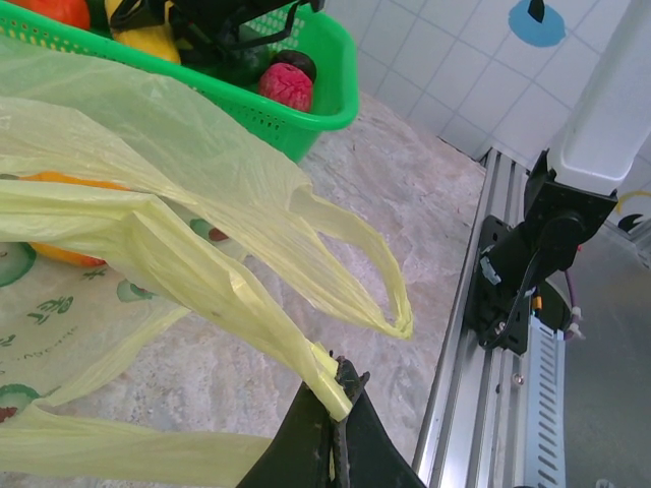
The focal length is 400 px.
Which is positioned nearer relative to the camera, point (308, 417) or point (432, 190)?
point (308, 417)

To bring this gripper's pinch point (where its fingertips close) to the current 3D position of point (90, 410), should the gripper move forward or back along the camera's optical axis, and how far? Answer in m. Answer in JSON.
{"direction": "forward", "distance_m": 0.140}

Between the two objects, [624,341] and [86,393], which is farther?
[624,341]

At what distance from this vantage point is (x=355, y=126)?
560 millimetres

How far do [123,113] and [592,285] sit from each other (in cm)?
58.3

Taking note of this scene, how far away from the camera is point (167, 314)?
0.276 m

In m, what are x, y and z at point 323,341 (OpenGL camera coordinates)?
(0.000, -0.077, -0.325)

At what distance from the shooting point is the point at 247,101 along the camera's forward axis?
32.8cm

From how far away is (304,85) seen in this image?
451 millimetres

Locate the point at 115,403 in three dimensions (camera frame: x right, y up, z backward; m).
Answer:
(-0.128, -0.096, -0.242)

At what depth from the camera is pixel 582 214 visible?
347mm

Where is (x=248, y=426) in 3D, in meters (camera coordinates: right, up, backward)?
(-0.050, -0.120, -0.263)

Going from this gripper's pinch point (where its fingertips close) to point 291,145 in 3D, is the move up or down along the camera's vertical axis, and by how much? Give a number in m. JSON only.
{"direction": "up", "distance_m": 0.129}

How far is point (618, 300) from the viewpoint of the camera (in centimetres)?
53.3

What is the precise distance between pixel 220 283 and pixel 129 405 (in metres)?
0.197

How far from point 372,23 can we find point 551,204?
1.505 ft

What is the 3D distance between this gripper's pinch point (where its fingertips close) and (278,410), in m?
0.201

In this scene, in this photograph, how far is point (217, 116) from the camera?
11.27 inches

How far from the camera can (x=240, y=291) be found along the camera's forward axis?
94mm

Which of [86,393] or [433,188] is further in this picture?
[433,188]

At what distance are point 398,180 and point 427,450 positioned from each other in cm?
32.1

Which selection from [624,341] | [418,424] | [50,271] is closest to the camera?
[50,271]

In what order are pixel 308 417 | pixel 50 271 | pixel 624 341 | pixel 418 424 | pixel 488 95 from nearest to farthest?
pixel 308 417 → pixel 50 271 → pixel 418 424 → pixel 624 341 → pixel 488 95

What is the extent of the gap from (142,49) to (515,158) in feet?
1.946

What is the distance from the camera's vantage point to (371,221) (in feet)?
1.459

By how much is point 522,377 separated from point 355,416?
1.223 ft

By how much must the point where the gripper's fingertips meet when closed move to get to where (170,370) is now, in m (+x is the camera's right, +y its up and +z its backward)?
(-0.105, -0.051, -0.170)
